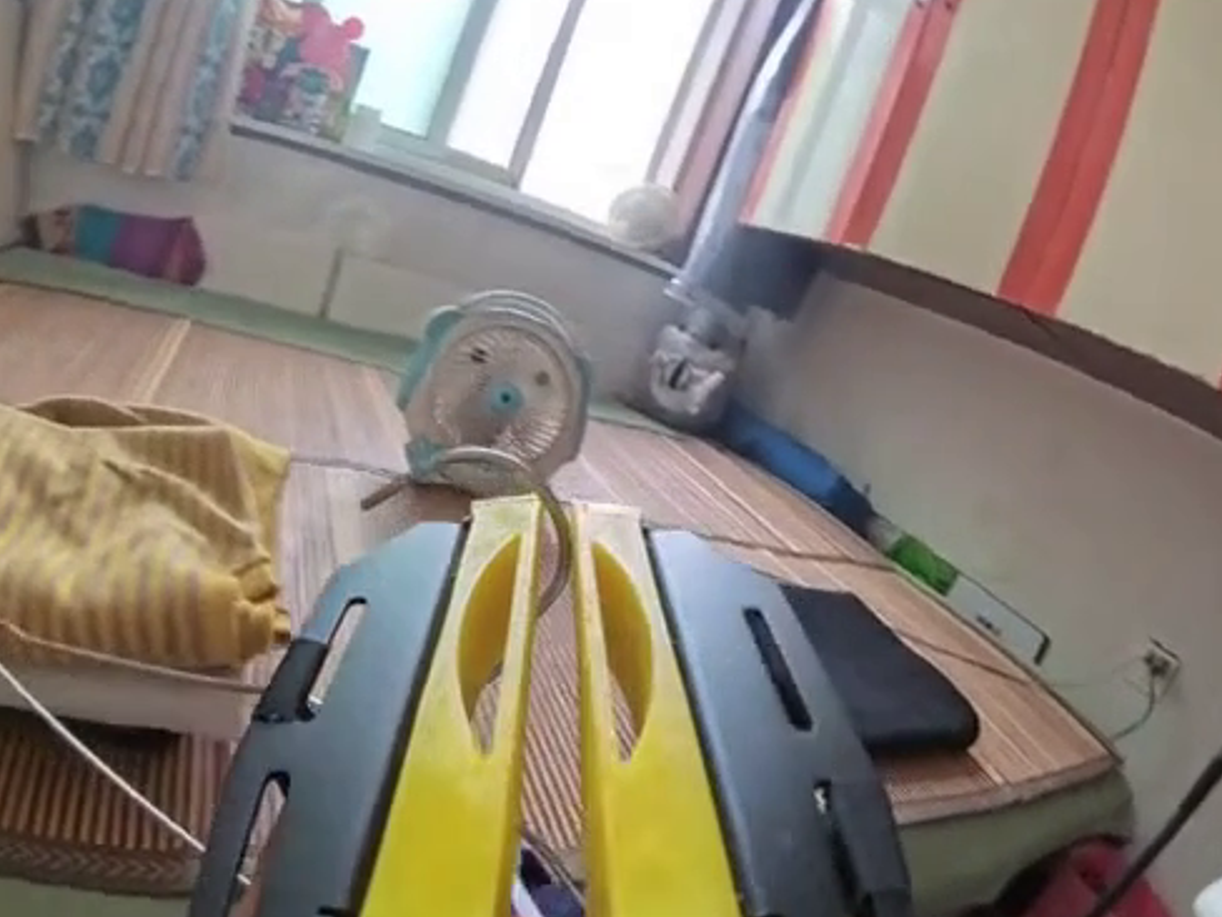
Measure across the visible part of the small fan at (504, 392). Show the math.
True size: about 27.8 cm
Endpoints: (399, 392), (589, 392)
Size in the image = 589 - 399 = 190 px
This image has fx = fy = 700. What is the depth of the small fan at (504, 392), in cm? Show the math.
Distance = focal length * true size / size in the image = 700 * 27.8 / 190 = 102.4 cm
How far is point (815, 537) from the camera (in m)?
1.473
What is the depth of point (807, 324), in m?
2.030
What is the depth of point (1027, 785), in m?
0.807
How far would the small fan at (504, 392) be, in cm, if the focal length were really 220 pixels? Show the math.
Distance = focal length * true size / size in the image = 220 * 27.8 / 190 = 32.2 cm
